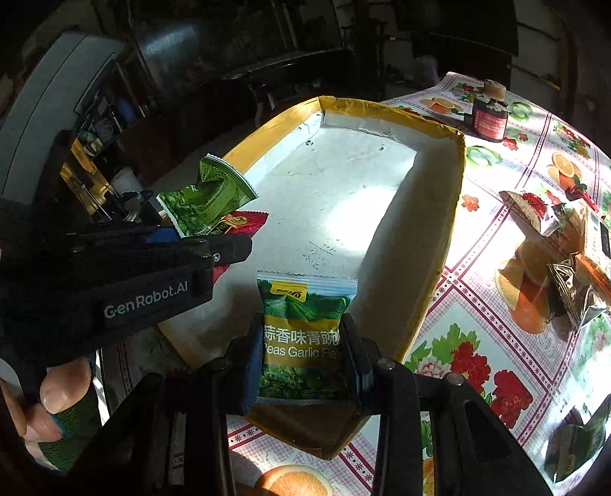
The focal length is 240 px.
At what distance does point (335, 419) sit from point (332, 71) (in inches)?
75.94

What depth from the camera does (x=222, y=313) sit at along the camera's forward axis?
0.507 feet

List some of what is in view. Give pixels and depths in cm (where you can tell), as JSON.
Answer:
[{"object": "tray", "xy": [455, 213], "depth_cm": 12.0}, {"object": "floral tablecloth", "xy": [507, 343]}, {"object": "green garlic pea packet", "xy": [303, 331], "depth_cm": 10.8}]

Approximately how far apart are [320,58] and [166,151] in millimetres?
1851

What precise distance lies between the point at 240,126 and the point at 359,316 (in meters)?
2.782

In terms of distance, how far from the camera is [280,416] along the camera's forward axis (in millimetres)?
96

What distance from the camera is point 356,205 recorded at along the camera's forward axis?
191 mm

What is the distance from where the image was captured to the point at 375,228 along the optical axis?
0.174m

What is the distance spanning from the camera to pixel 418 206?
0.176 m

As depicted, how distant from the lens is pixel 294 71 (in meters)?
1.231

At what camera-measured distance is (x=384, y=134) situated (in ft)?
0.783

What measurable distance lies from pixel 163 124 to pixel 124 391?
2687 millimetres

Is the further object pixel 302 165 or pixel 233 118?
pixel 233 118

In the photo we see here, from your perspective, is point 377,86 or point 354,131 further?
point 377,86

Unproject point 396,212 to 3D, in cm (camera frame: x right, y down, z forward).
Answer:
(7.6, -3.7, 17.9)

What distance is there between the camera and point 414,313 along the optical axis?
0.340 ft

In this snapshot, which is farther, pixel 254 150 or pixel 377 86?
pixel 377 86

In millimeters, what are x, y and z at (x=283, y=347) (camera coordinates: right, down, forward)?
(-9, 41, 103)
